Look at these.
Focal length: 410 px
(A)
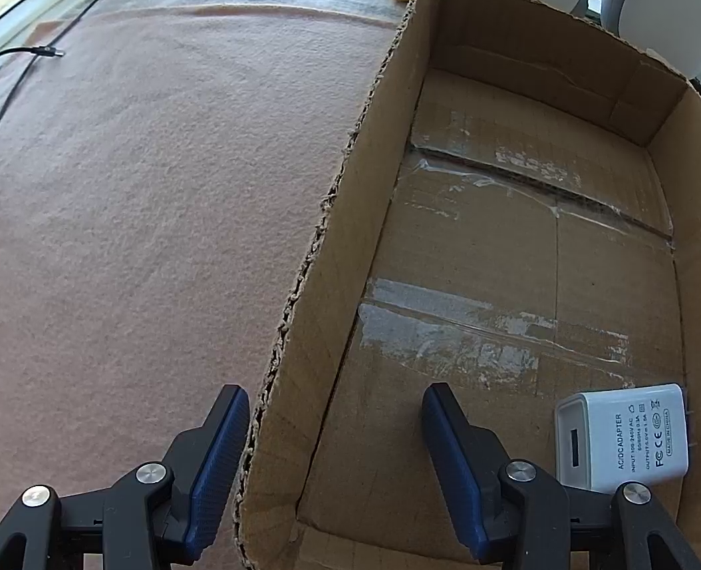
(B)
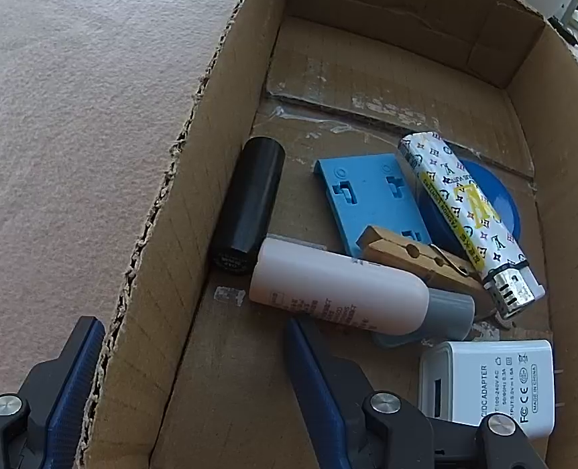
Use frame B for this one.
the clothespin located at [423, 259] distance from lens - 134mm
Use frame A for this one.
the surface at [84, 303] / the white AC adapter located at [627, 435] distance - 202mm
